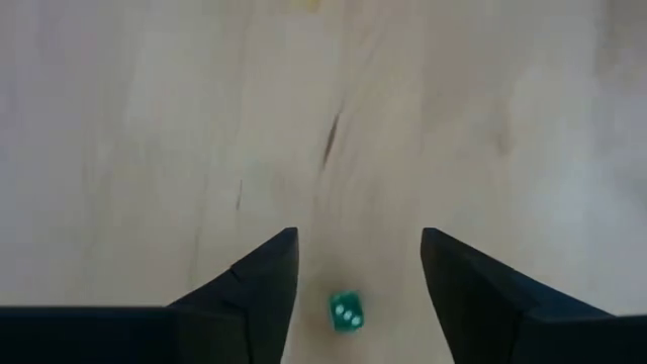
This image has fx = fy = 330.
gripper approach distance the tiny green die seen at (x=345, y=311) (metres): 0.03
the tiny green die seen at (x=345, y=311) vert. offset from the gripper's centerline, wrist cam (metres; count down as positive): 0.06
